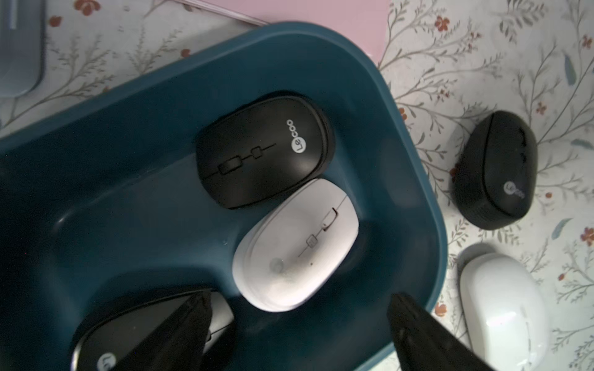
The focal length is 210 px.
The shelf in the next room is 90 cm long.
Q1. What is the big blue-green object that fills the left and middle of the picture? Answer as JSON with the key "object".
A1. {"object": "tray"}

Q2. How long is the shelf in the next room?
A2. 90 cm long

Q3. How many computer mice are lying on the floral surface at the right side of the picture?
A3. Two computer mice

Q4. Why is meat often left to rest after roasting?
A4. Resting helps the meat keep its juices when it is cut.

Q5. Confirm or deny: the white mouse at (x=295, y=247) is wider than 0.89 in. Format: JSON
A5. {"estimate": true}

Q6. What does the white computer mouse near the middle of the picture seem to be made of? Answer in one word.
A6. Plastic

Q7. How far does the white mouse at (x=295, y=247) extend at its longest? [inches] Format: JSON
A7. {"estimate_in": 3.6}

